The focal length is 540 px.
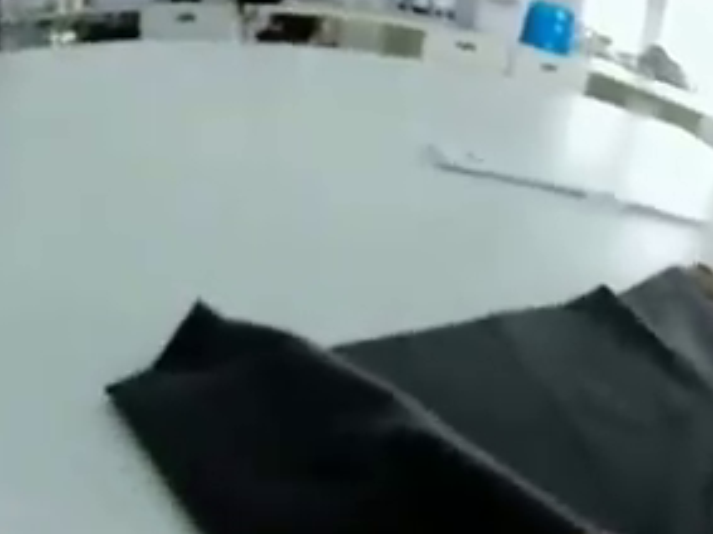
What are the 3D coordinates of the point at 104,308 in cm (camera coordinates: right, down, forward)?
(-10.2, 1.5, 20.2)

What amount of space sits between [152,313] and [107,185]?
0.148m

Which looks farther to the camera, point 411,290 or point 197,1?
point 197,1

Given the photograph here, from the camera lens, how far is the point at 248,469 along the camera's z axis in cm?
13.6

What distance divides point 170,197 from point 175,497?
209 mm

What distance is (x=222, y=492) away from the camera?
131mm

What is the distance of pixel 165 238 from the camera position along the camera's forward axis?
0.258m

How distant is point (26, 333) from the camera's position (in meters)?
0.181

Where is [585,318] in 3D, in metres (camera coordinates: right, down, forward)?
(0.115, 0.022, 0.249)

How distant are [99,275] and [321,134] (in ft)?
0.870

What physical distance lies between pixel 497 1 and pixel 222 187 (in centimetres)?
230.0

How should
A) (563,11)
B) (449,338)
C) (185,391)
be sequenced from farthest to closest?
1. (563,11)
2. (449,338)
3. (185,391)

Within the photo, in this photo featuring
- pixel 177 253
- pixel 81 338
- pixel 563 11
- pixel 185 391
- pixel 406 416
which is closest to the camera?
pixel 406 416

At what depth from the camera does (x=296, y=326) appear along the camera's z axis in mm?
210

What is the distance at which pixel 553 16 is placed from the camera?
222.4cm

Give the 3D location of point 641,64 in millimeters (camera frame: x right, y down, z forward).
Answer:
(2501, -1827, 3961)

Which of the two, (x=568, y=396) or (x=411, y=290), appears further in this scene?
(x=411, y=290)

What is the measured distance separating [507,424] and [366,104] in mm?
455

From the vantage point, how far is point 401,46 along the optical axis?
2457 millimetres

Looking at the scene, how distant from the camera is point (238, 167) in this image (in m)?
0.354

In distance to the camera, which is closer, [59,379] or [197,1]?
[59,379]

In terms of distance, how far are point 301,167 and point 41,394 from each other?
0.817 feet

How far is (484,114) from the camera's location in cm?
63.2
